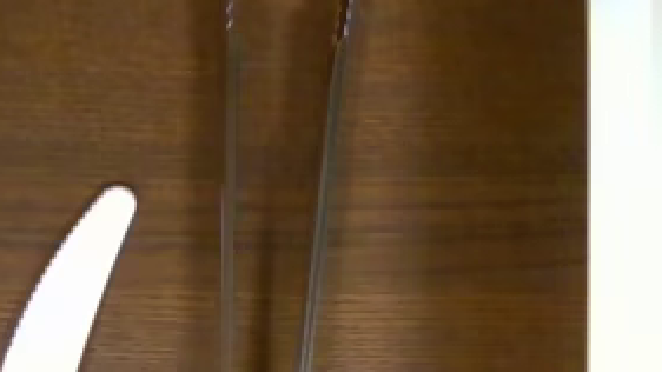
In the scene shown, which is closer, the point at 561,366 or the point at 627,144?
the point at 627,144

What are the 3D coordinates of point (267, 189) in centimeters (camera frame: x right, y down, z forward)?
(-2.0, 0.1, 24.6)

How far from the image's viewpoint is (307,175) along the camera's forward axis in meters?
0.247

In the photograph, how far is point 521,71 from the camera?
0.823 ft

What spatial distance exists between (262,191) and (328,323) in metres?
0.048

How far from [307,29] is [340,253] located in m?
0.073

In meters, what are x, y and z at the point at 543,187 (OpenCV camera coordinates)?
(0.070, 0.000, 0.254)

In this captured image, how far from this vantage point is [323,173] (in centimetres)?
24.6

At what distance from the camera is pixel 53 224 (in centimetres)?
24.1

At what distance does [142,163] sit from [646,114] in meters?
0.149

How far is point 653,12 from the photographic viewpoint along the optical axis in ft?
0.828

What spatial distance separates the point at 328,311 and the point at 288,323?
13 millimetres

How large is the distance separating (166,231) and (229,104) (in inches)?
1.77

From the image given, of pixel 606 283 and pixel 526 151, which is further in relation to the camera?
pixel 526 151

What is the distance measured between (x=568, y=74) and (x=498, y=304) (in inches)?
3.14

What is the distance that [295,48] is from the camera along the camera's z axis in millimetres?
243

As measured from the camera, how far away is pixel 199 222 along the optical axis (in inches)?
9.64

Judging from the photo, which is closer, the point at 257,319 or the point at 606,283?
the point at 606,283

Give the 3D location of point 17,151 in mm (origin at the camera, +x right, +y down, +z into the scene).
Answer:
(-98, -11, 238)

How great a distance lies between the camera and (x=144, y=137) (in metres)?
0.241

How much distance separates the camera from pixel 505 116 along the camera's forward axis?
25.1 cm
